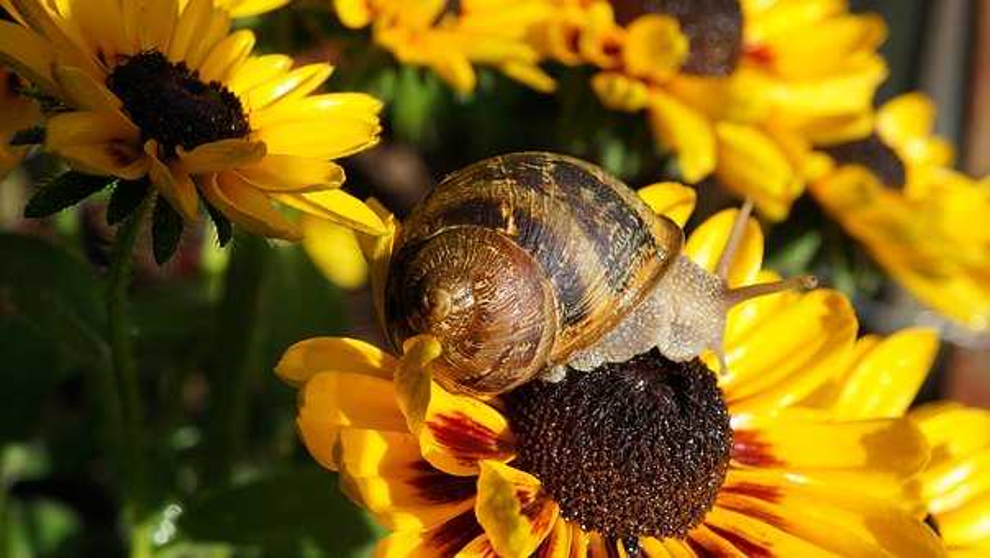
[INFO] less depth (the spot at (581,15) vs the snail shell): The snail shell.
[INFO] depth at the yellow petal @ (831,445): 25.9 centimetres.
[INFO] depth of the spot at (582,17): 29.3 centimetres.
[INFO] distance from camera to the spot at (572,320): 24.6 centimetres.
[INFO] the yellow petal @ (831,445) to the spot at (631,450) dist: 2.7 centimetres.
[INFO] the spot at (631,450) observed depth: 24.4 centimetres.
